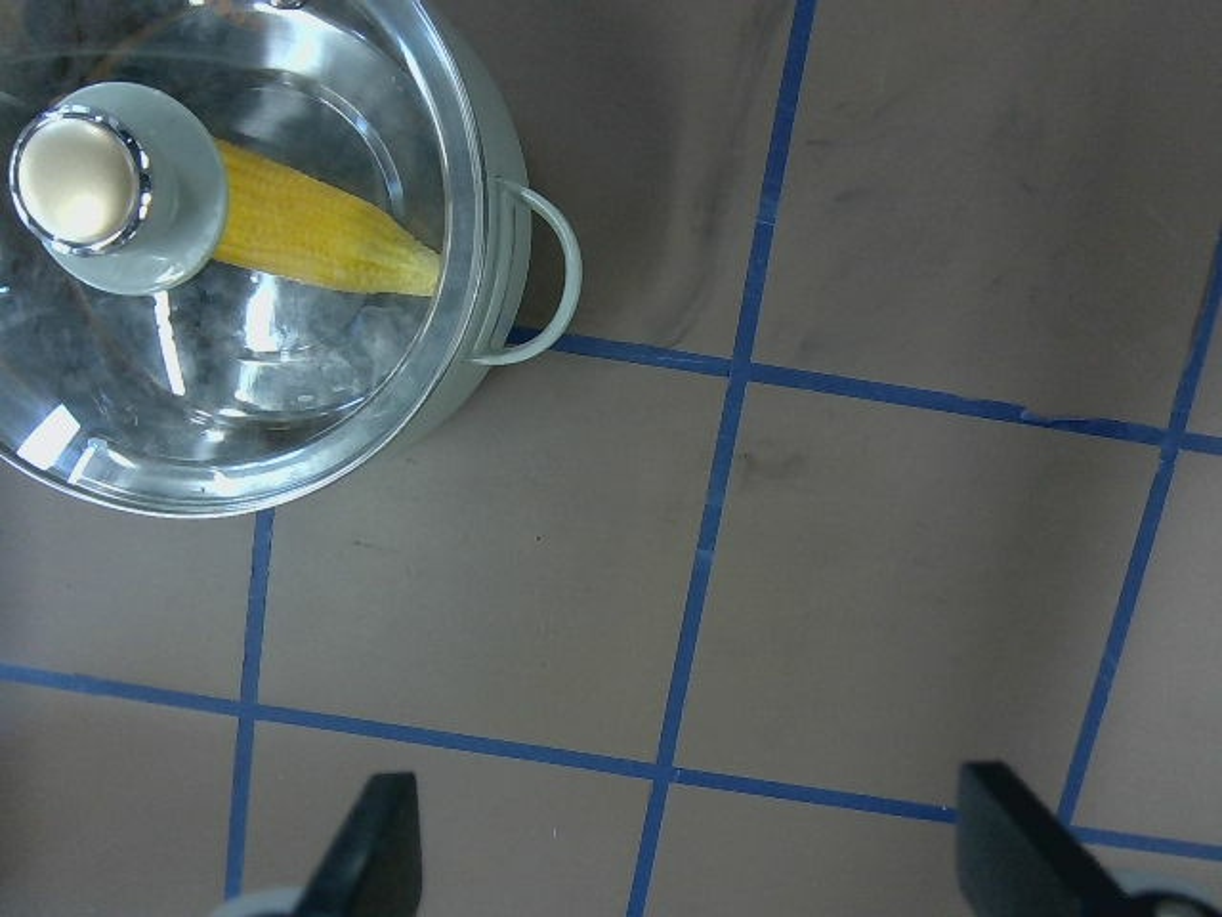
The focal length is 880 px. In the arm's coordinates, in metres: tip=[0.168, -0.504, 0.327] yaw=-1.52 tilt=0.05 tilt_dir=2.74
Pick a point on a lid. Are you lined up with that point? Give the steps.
Lid: pixel (134, 415)
Going straight down, the gripper lands at: (651, 483)
Gap right in the picture ≈ -0.224 m
Gap up in the picture ≈ 0.050 m
Picture right, in the arm's axes = (cos(yaw), sin(yaw)) = (cos(-1.52), sin(-1.52)) = (0.051, -0.999)
Picture up, in the arm's axes = (-sin(yaw), cos(yaw)) = (0.999, 0.051)
Move = gap right · picture right + gap up · picture up = -0.224 · (0.051, -0.999) + 0.050 · (0.999, 0.051) = (0.039, 0.226) m
Goal = tip + move = (0.168, -0.504) + (0.039, 0.226) = (0.207, -0.278) m
Distance to move = √(0.039² + 0.226²) = 0.229 m
Lined up (within 0.02 m)? 0.229 ≥ 0.02, so no
